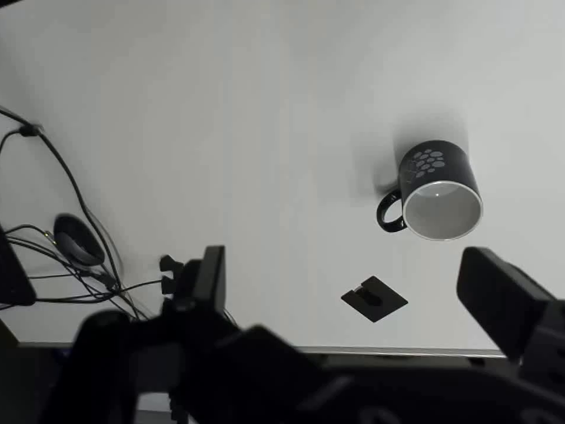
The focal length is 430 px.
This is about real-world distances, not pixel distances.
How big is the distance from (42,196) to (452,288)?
70.8 cm

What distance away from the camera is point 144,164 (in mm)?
660

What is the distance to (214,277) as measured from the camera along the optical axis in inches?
5.18

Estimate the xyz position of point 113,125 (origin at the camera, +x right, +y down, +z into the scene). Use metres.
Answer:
(-0.250, -0.128, 0.629)

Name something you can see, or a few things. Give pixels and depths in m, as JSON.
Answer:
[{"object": "mug", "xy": [434, 165], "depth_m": 0.496}, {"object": "black square plate", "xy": [375, 300], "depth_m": 0.740}]

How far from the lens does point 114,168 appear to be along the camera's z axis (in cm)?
67.6

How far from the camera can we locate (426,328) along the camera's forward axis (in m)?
0.752

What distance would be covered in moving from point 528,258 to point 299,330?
0.408 metres

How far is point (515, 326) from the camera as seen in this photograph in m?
0.133

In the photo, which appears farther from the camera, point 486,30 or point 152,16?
point 152,16

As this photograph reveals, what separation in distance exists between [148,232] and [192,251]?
8.4cm

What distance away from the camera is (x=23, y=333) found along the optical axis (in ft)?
3.540

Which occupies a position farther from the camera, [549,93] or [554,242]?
[554,242]

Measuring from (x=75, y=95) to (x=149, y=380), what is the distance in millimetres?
604

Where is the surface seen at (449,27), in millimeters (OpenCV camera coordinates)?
(177, -196, 470)

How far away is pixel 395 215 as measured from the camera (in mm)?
611

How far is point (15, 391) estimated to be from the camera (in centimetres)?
121.3

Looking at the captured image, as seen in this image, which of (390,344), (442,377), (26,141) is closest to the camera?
(442,377)
